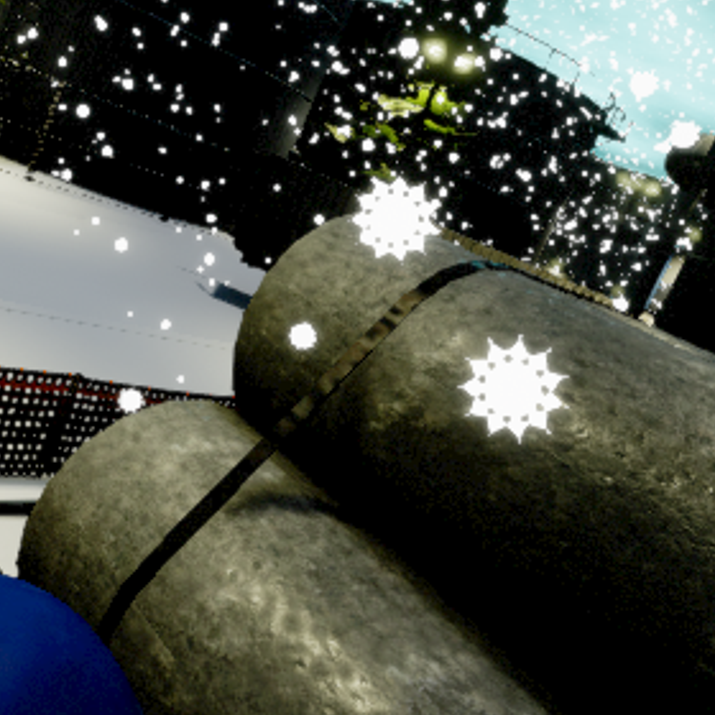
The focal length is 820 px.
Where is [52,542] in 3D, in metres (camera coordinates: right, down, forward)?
(-1.98, 1.18, 5.19)

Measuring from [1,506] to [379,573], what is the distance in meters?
3.95

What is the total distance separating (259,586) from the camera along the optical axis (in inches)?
176

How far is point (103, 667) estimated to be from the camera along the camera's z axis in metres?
2.39

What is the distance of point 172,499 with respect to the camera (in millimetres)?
4986

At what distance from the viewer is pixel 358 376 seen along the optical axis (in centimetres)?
514

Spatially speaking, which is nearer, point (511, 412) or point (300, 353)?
point (511, 412)

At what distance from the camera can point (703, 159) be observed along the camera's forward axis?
49.3 feet

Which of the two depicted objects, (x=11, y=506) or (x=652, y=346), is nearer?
(x=652, y=346)

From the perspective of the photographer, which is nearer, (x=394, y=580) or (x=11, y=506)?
(x=394, y=580)

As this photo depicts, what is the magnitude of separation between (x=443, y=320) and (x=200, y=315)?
13077 mm

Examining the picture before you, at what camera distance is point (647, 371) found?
4.50 metres

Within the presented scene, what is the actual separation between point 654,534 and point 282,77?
28.4 meters

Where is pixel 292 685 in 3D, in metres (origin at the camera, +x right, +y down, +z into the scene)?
(-0.33, 1.57, 4.04)

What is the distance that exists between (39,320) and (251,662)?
888 centimetres

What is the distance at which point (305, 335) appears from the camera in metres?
4.09

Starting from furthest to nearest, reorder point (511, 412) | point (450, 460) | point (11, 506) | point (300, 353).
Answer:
point (11, 506) > point (300, 353) > point (450, 460) > point (511, 412)

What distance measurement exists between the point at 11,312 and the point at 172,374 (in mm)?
2501

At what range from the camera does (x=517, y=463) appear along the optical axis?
4.40m

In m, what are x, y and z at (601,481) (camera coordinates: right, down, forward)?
(1.16, 0.59, 4.14)

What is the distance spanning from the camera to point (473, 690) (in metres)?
4.04

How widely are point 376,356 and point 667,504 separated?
1.86m

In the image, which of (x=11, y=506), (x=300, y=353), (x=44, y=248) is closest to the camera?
(x=300, y=353)
